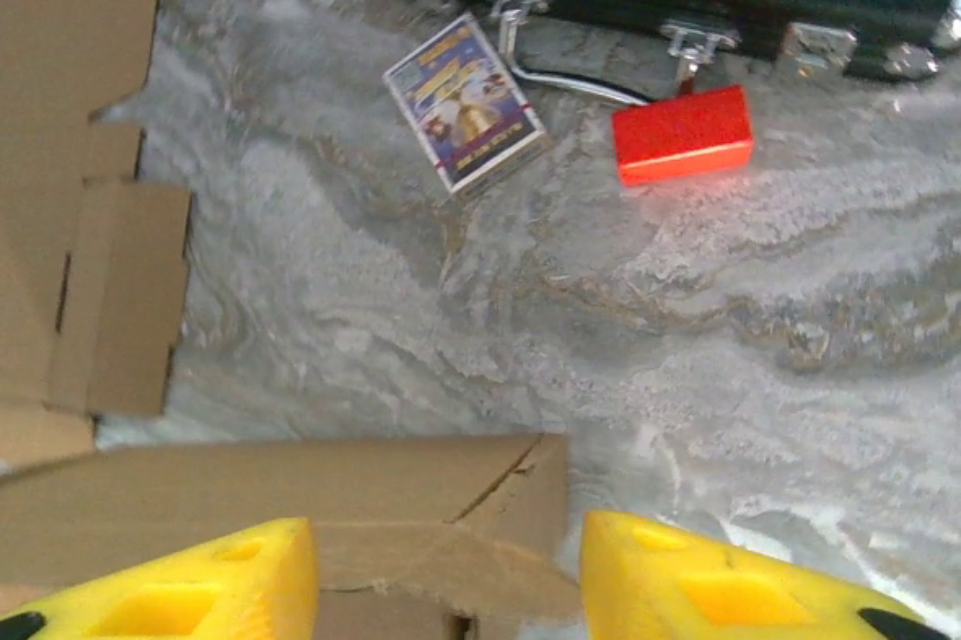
- Which side should the gripper move toward to decrease its distance from the red block located at column 697, row 132?
(a) left (b) right
- (b)
- If you use the small printed card as a reference, is the red block located at column 697, row 132 on the left or the right in the photo?
(a) right (b) left
- (a)
